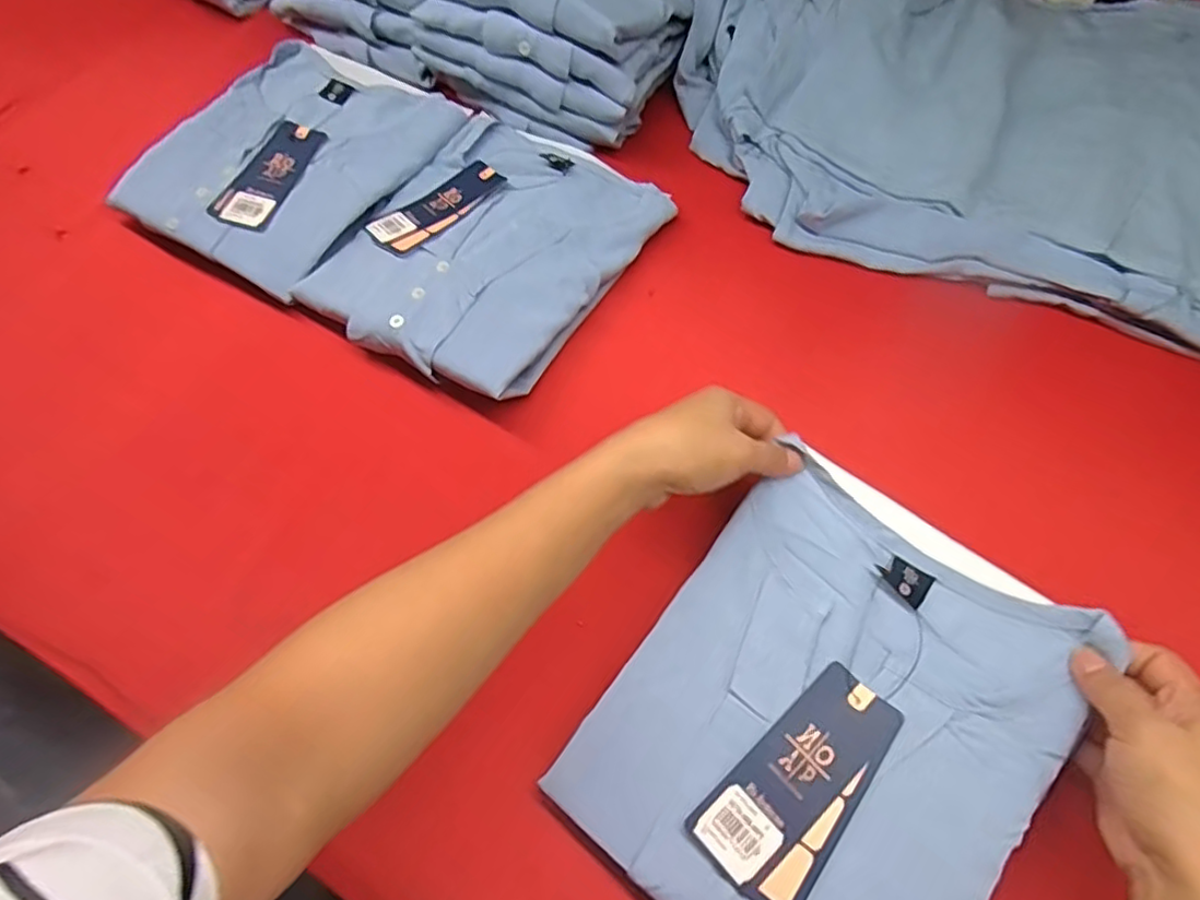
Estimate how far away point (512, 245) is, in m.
0.531
